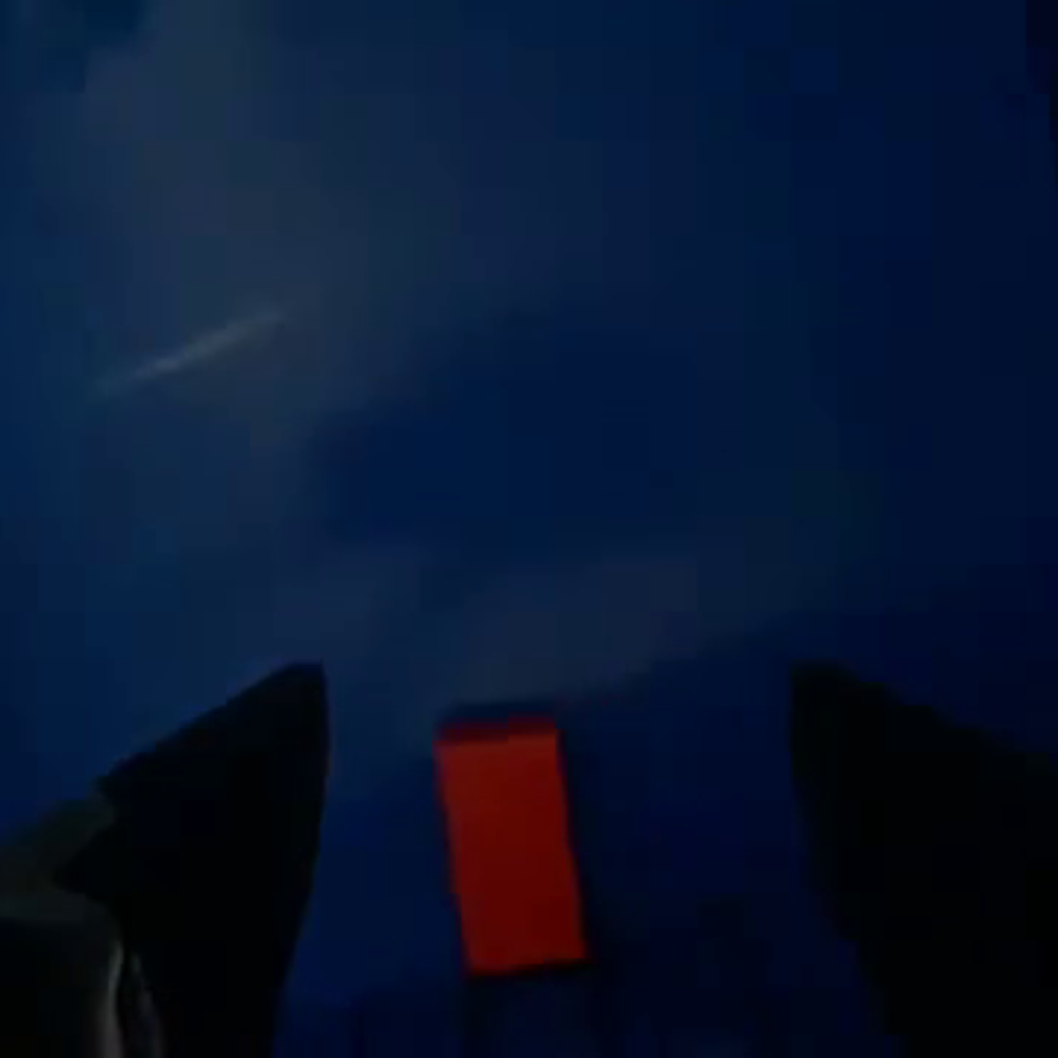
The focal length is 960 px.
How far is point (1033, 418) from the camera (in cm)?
23.6
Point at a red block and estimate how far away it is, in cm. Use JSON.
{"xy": [498, 759], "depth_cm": 23.7}
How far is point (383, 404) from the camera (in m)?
0.237
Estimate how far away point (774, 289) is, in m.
0.233
